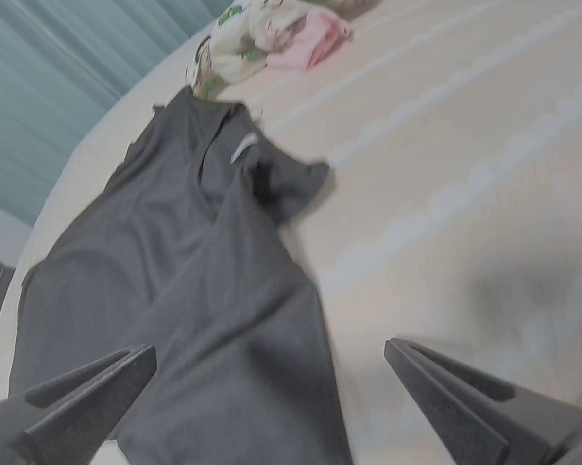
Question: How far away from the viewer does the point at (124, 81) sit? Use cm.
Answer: around 120.7 cm

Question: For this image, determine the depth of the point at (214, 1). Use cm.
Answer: around 105.3 cm

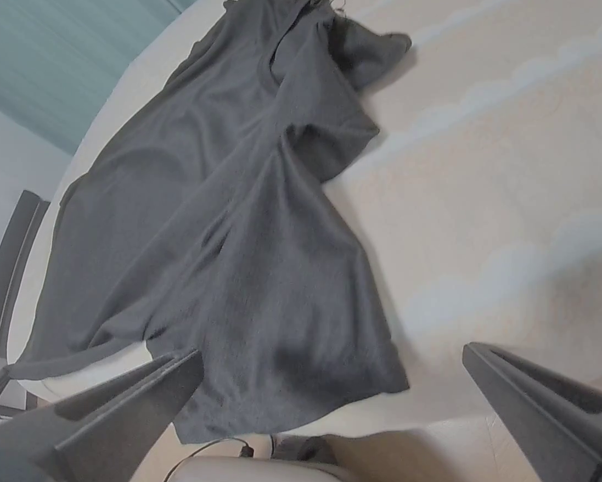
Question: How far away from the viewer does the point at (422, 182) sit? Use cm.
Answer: around 11.2 cm

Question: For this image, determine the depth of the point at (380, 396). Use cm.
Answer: around 10.1 cm

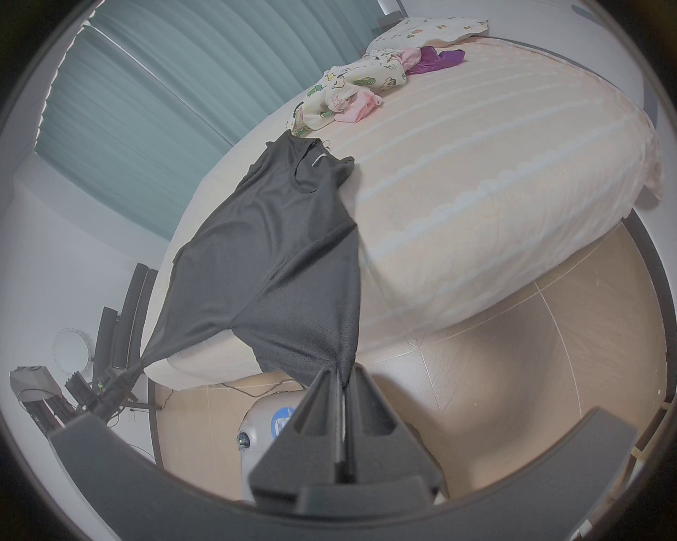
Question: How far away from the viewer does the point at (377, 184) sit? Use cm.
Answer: around 20.6 cm

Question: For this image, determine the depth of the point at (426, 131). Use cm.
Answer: around 20.6 cm

